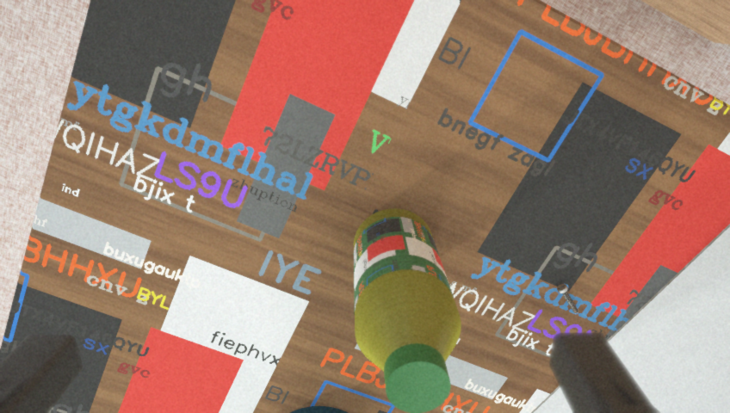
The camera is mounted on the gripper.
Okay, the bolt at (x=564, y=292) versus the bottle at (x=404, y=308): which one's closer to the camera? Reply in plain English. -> The bottle is in front.
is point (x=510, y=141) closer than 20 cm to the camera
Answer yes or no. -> no
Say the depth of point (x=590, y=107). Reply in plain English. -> Estimated at 33.6 cm.
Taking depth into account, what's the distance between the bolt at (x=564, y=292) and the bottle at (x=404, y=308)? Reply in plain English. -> roughly 17.9 cm
